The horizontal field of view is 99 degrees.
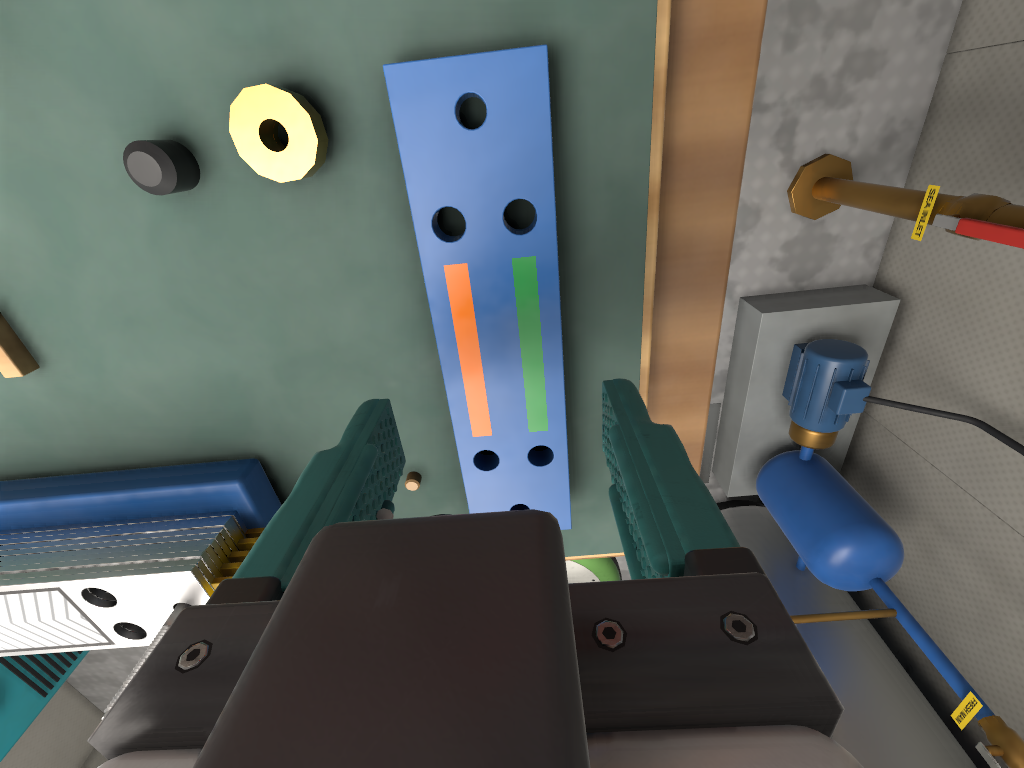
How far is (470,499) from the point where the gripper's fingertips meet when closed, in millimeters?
104

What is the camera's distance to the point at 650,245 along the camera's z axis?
7.93 inches

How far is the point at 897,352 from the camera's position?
1083mm

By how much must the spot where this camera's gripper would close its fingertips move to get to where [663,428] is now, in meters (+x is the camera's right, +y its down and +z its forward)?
(0.046, -0.002, -0.038)

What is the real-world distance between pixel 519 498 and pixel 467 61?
0.659ft

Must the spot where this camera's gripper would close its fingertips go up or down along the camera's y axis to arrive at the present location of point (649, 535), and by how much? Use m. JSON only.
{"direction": "down", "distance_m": 0.017}

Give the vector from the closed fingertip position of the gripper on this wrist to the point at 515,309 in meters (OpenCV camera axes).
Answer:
(0.006, -0.047, 0.038)

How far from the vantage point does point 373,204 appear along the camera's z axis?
0.19 meters

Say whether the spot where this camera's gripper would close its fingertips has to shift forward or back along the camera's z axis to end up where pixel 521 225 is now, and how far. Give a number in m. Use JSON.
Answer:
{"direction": "forward", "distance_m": 0.037}

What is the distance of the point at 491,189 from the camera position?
17.3 cm

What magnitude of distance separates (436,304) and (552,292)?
0.05 metres

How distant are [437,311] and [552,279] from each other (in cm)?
5.3

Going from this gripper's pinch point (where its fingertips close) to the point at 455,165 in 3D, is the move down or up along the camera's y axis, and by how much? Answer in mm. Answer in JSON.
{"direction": "up", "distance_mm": 98}

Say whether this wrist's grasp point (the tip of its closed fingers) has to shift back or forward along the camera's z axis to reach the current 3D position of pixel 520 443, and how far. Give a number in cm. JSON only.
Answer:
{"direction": "forward", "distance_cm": 7.2}

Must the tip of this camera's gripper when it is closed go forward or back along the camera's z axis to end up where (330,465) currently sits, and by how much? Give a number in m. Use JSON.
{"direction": "back", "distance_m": 0.038}

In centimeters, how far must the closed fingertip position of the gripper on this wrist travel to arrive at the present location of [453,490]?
13.1

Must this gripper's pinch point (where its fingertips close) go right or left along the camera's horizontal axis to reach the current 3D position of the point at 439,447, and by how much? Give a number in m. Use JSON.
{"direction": "left", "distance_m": 0.038}

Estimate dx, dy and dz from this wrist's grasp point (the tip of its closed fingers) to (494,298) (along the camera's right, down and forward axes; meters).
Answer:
(-0.003, -0.051, 0.035)

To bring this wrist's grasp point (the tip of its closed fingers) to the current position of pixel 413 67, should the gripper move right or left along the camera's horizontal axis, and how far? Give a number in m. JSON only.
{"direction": "left", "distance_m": 0.030}

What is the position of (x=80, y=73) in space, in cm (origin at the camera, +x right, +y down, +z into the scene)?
(-16.3, -11.7, 16.6)
